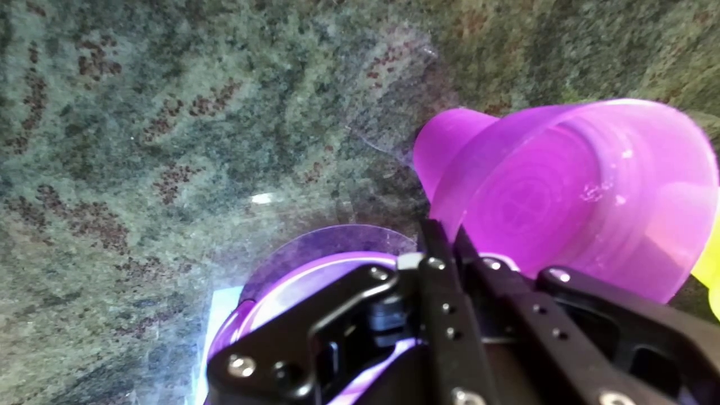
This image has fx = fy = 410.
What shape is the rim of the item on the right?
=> Round
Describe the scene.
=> A black metal gripper reaches in from the bottom over a mottled, dark green stone surface with reddish-brown specks. Purple plastic items are near it, one with its open end facing the camera at an angle. Part of something bright yellow shows at the right edge.
Work out which of the dark green stone counter at [197, 124] and the point at [585, 197] is closer to the camera.
=> the point at [585, 197]
distance camera pixel [574, 386]
=> 0.072 m
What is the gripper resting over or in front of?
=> Purple plastic items on a stone surface
Please report how much more distance separates the camera from the point at [450, 134] than from pixel [698, 208].
=> 0.069 m
